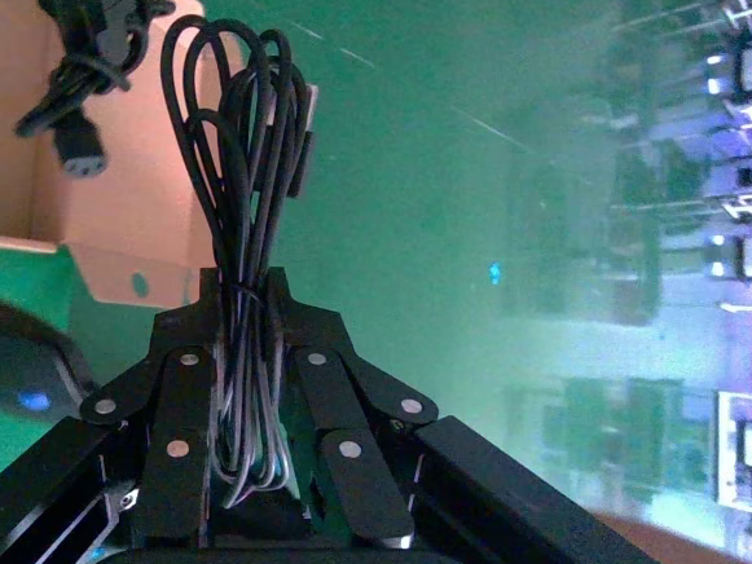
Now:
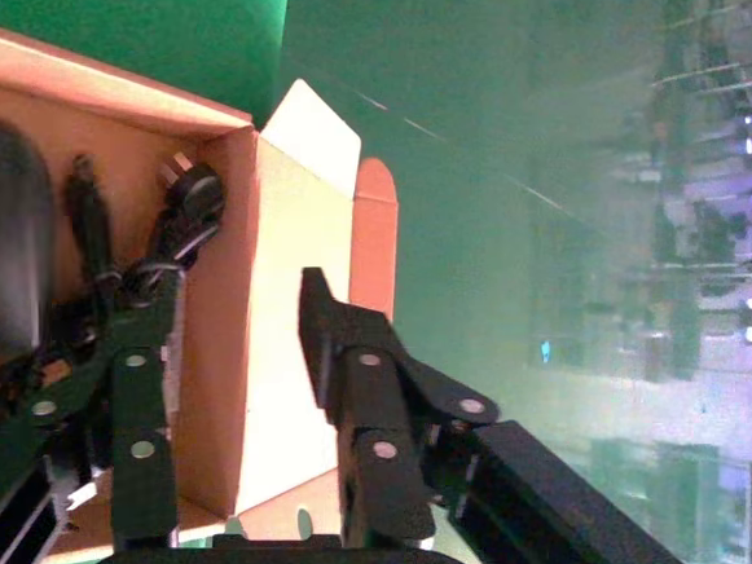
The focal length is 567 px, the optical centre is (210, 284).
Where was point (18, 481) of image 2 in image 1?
on the gripper
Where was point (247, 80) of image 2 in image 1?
out of view
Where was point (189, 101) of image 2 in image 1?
out of view
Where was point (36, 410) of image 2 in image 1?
on the gripper
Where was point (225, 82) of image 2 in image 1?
out of view
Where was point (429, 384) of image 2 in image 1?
on the gripper
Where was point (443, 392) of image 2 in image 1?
on the gripper
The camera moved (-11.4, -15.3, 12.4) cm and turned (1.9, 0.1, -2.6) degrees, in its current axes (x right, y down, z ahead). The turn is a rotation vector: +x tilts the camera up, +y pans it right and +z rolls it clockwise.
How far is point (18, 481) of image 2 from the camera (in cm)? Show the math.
In image 1: it moves with the camera, so can't triangulate
Depth ≈ 9.0 cm
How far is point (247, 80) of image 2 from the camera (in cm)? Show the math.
In image 1: out of view, so can't triangulate
Depth ≈ 39.4 cm
